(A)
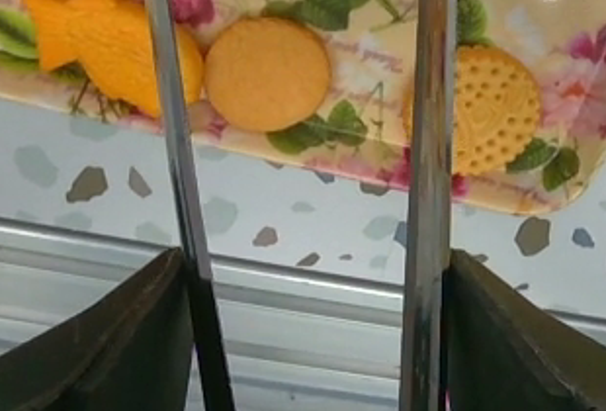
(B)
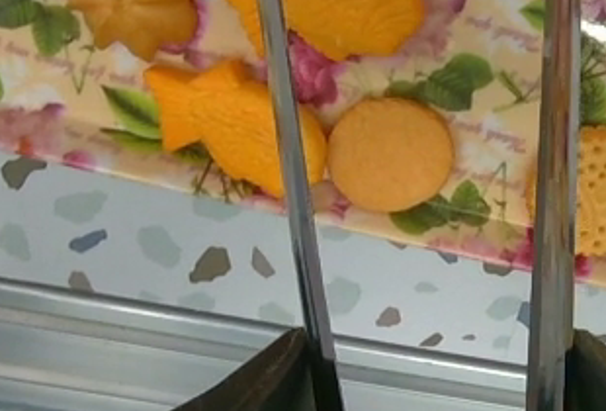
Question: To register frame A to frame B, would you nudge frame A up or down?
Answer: Down

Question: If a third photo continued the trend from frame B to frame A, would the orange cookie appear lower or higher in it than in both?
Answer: Higher

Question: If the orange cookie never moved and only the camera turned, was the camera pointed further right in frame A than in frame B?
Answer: Yes

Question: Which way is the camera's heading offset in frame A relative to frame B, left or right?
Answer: Right

